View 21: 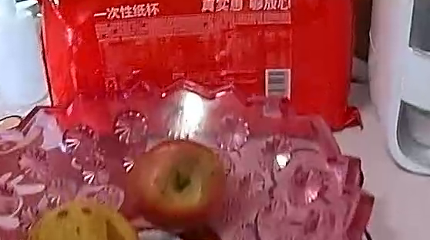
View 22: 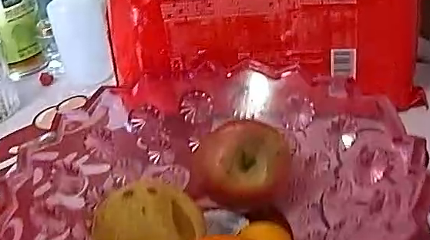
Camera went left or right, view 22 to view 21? Right
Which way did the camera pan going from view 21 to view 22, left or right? Left
